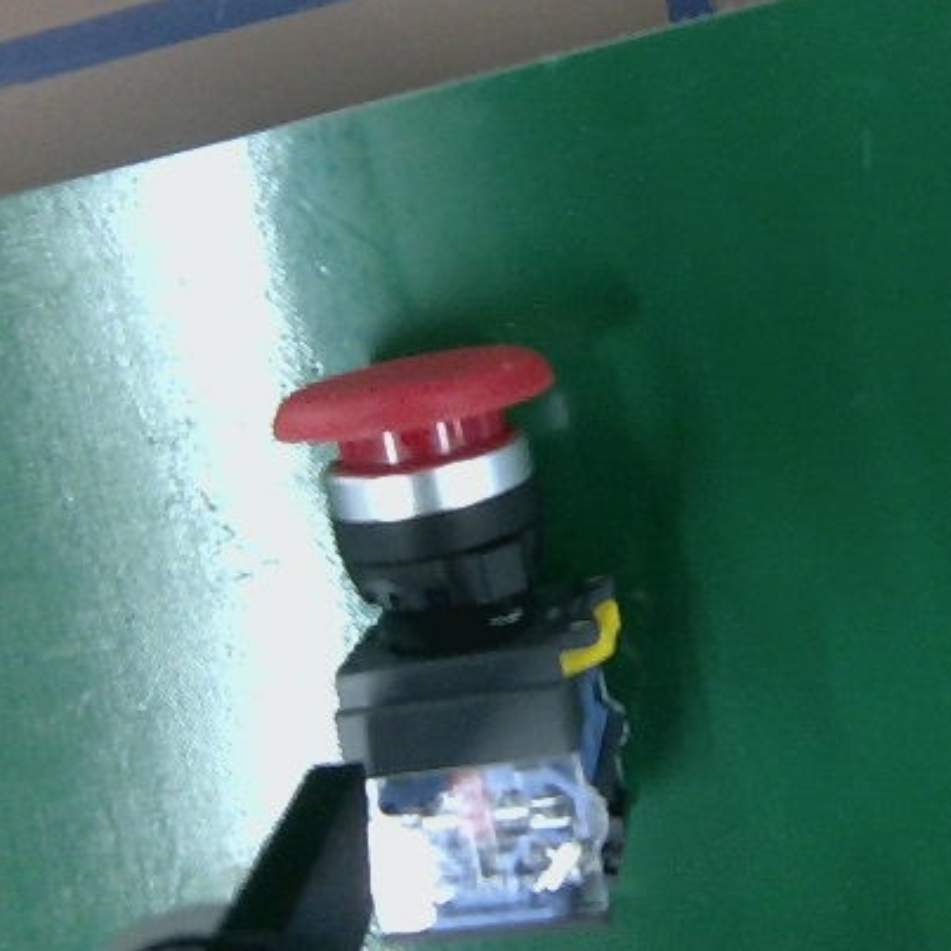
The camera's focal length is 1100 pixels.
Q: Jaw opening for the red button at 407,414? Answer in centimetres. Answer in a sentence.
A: The width of the red button at 407,414 is 1.6 cm.
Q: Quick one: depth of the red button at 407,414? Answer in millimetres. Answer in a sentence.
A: The distance from the camera to the red button at 407,414 is 145 mm.
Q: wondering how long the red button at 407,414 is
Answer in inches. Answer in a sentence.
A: The overall length of the red button at 407,414 works out to 1.5 in.
